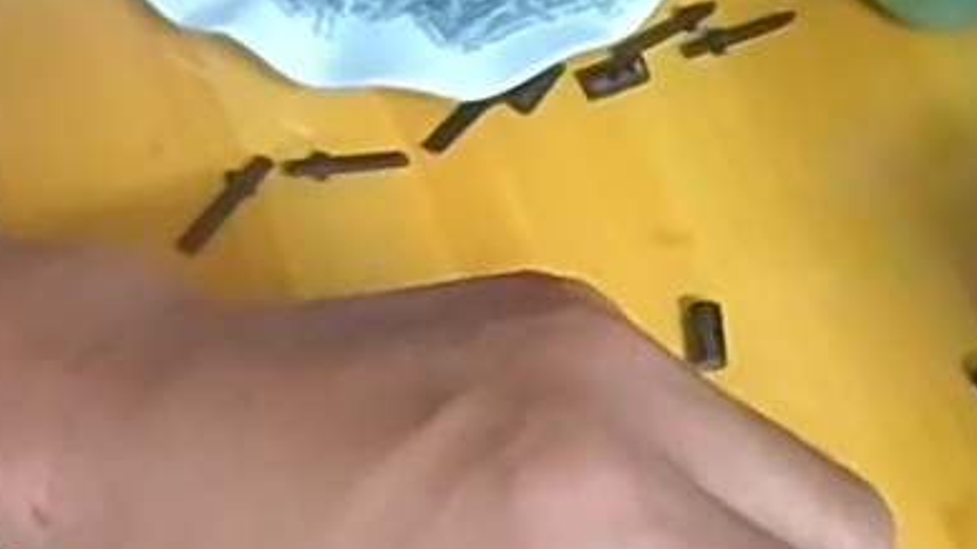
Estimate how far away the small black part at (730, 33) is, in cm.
46.7
